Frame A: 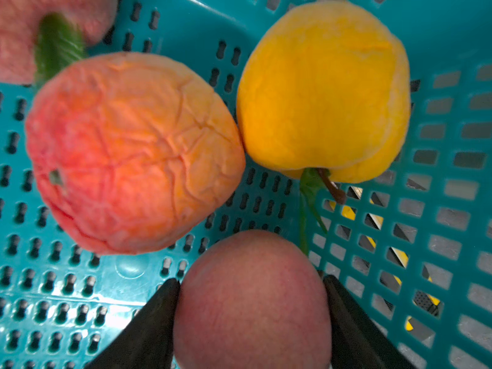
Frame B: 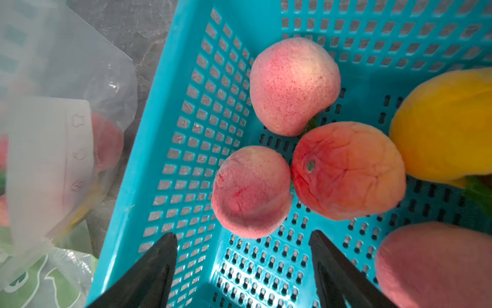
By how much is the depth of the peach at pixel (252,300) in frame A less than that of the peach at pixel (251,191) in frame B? 4.4 cm
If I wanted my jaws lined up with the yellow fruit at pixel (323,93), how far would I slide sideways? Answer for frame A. right 2.3 cm
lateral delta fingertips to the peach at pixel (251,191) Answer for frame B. right 0.6 cm
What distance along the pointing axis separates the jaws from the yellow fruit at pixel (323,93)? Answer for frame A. about 0.9 cm
